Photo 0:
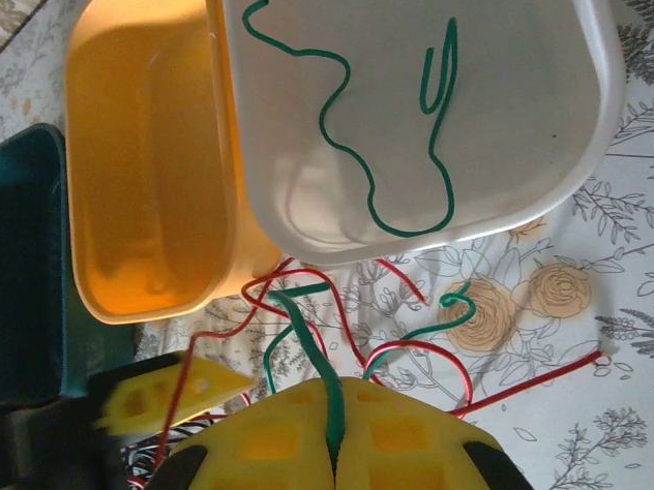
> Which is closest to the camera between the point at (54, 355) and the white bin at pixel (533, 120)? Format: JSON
{"result": "white bin at pixel (533, 120)"}
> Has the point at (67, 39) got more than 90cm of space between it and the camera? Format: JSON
{"result": false}
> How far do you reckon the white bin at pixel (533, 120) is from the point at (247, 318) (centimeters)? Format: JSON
{"result_cm": 21.6}
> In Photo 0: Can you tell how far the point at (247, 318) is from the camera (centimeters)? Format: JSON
{"result_cm": 29.0}
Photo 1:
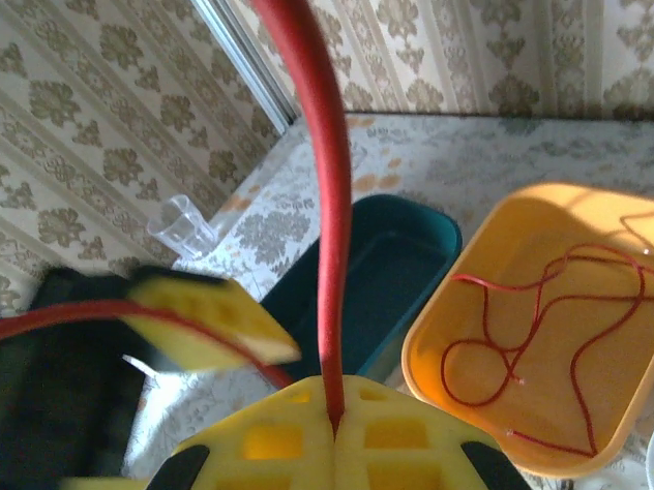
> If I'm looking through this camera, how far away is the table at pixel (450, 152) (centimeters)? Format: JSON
{"result_cm": 56.7}
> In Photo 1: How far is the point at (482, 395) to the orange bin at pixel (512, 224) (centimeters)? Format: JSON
{"result_cm": 16.9}
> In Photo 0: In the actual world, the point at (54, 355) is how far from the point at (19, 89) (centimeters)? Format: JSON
{"result_cm": 33.9}
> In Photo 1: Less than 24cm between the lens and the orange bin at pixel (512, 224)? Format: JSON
{"result": false}
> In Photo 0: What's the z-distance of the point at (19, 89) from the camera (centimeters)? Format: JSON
{"result_cm": 50.4}
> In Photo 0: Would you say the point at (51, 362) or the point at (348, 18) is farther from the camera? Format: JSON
{"result": "point at (51, 362)"}
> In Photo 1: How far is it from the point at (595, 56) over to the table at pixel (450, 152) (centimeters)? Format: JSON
{"result_cm": 19.3}
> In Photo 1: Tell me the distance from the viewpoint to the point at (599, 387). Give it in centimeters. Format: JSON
{"result_cm": 31.6}
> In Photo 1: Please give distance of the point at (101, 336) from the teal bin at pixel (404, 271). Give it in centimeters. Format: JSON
{"result_cm": 36.1}
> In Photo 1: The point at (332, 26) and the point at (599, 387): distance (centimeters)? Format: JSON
{"result_cm": 59.5}
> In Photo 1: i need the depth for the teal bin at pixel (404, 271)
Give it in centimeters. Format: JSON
{"result_cm": 47.4}
